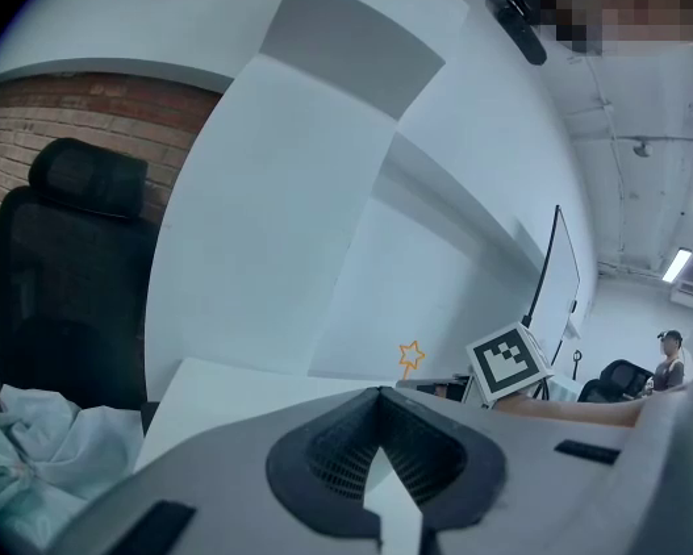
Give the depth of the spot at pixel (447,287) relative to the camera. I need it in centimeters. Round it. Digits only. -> 85
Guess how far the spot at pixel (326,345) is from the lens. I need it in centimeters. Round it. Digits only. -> 70
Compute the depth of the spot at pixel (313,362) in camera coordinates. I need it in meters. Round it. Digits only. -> 0.69
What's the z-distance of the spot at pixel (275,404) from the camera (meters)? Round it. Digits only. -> 0.35
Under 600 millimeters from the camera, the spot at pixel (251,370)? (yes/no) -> Yes
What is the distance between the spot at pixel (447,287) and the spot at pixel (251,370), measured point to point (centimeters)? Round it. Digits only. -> 84
